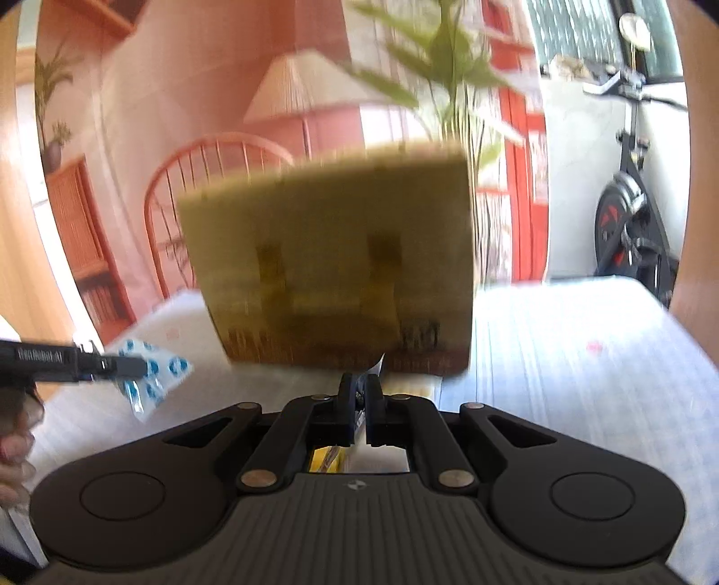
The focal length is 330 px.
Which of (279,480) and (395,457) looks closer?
(279,480)

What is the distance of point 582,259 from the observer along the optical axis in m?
1.377

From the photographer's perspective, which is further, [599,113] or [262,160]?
[599,113]

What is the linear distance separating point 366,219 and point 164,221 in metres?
0.572

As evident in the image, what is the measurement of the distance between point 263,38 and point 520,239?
656 millimetres

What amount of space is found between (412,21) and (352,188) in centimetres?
48.8

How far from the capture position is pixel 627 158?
84.5cm

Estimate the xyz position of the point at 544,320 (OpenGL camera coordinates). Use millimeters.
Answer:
(235, -29, -371)

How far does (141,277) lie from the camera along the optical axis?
69.3 cm

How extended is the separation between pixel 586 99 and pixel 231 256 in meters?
1.644

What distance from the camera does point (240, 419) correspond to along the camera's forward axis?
80 mm

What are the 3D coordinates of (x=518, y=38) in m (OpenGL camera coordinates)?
(0.324, 0.514, -0.459)

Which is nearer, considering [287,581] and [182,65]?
[287,581]

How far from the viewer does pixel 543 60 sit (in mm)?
1154

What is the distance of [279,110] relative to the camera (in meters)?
0.546

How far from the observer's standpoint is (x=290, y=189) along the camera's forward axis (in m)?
0.269

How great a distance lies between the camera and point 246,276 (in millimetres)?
325

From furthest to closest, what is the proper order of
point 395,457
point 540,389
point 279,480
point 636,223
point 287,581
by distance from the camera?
point 636,223 → point 540,389 → point 395,457 → point 279,480 → point 287,581

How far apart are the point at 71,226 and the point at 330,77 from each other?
0.722 meters

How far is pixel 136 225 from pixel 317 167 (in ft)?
1.984

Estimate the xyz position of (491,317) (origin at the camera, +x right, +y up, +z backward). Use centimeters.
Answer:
(17.2, -2.6, -40.1)

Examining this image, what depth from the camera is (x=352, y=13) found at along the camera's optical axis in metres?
0.456

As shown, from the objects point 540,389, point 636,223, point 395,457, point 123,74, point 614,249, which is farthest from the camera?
point 614,249
